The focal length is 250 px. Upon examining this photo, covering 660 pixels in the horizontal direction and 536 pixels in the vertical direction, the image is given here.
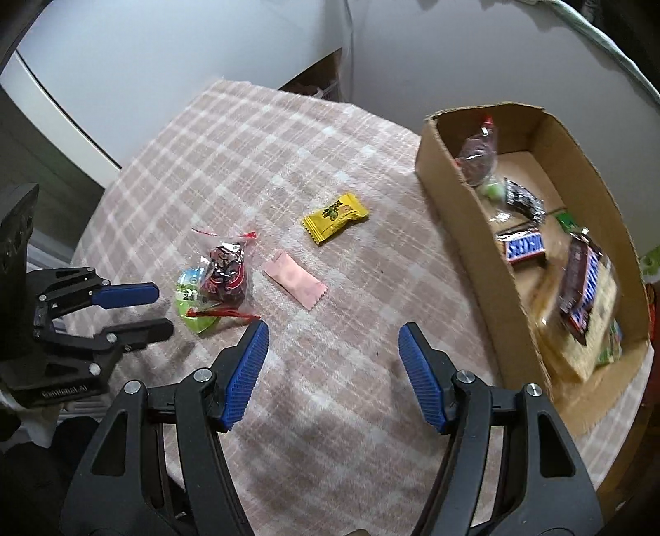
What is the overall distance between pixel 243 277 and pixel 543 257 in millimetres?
247

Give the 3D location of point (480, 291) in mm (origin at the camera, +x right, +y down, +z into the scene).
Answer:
(106, 22, 158)

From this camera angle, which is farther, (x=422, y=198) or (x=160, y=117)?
(x=160, y=117)

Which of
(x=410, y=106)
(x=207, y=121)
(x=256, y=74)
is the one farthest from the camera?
(x=410, y=106)

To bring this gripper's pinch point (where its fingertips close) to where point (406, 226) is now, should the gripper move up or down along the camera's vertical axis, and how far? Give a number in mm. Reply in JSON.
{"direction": "up", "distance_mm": 64}

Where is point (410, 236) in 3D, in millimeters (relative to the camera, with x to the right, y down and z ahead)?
(62, -20, 193)

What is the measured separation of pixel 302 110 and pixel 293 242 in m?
0.164

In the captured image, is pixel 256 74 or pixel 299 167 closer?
pixel 299 167

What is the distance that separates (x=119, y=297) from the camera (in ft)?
0.476

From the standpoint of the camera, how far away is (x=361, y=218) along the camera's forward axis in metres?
0.201

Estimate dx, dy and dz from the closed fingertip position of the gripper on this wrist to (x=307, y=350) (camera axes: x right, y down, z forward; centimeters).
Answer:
(-1.8, 2.7, 4.5)

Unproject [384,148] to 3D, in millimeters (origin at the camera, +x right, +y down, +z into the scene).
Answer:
(51, -108, 224)

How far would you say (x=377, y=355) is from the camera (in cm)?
16.7

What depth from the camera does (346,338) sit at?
6.85 inches

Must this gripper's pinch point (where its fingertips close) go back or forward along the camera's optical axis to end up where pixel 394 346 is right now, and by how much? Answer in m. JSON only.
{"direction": "forward", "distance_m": 0.039}

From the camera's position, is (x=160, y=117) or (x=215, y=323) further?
(x=160, y=117)

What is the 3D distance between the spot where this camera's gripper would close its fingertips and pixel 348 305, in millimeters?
53

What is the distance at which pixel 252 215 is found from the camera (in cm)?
21.6

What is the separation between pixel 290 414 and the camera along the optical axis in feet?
0.517

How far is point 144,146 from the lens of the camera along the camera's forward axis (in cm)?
28.5

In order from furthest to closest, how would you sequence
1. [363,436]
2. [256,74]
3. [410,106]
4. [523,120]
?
[410,106] > [256,74] > [523,120] > [363,436]

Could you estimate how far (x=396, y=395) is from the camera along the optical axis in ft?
0.513

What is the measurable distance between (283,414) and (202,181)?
0.770 ft

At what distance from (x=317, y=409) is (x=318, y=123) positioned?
0.265 metres

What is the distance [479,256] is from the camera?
0.145 metres

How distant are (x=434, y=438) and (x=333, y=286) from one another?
0.141 m
